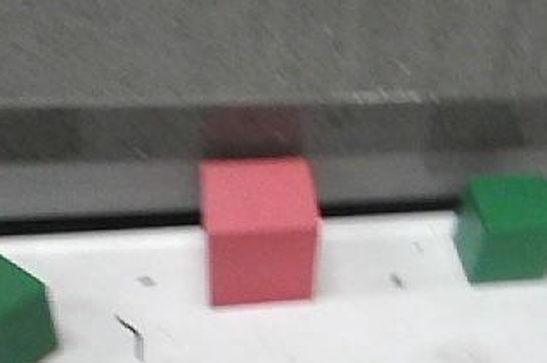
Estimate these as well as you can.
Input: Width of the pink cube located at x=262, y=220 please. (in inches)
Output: 2.2
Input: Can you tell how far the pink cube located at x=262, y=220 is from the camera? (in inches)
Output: 17.4
